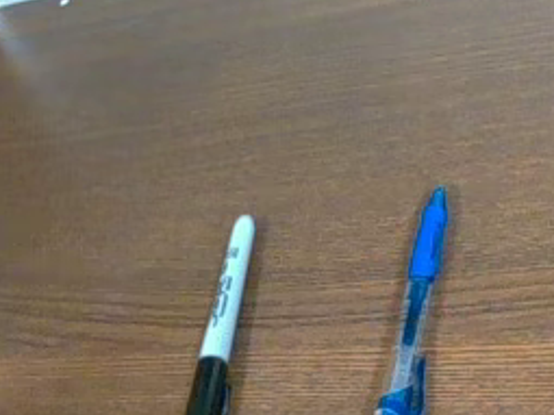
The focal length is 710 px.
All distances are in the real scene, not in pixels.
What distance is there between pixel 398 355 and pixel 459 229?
0.074 metres

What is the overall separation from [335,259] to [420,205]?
1.88 inches

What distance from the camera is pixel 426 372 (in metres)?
0.262

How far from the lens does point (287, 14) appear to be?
517mm

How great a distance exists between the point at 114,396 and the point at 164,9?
0.376 metres

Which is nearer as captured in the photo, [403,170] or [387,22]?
[403,170]

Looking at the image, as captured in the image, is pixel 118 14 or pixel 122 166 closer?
pixel 122 166

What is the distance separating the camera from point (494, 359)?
255 millimetres

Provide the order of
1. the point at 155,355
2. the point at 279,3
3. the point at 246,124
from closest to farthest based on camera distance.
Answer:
the point at 155,355, the point at 246,124, the point at 279,3

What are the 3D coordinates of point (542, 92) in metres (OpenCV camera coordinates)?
(0.138, -0.060, 0.355)

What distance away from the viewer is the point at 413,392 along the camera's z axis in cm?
25.4

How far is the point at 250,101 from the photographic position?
0.448 meters

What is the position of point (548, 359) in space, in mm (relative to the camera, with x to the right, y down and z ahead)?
(99, 56, 247)

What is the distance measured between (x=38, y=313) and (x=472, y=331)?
0.732 ft

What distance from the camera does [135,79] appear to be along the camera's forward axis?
1.724ft

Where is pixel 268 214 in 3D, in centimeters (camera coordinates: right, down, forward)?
(-0.3, 0.4, 36.3)

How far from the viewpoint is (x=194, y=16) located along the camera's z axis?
1.865ft

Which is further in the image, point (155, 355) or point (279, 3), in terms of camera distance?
point (279, 3)

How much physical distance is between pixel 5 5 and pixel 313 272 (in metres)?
0.557

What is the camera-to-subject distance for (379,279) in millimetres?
305

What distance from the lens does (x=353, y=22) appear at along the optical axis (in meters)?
0.474

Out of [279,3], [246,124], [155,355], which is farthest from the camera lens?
[279,3]

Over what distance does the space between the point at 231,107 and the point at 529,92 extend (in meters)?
0.184
